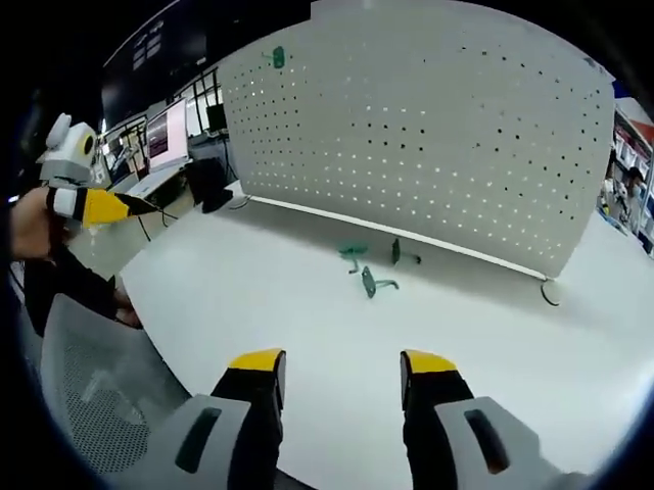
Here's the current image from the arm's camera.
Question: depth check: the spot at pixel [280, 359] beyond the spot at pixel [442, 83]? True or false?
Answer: false

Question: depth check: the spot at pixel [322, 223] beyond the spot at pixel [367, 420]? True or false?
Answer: true

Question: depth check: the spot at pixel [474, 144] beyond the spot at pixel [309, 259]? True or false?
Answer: false

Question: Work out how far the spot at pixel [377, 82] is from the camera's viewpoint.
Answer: The spot at pixel [377, 82] is at a depth of 221 millimeters.

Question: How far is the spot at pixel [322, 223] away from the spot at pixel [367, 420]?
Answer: Going straight from the spot at pixel [322, 223] to the spot at pixel [367, 420] covers 329 millimeters.

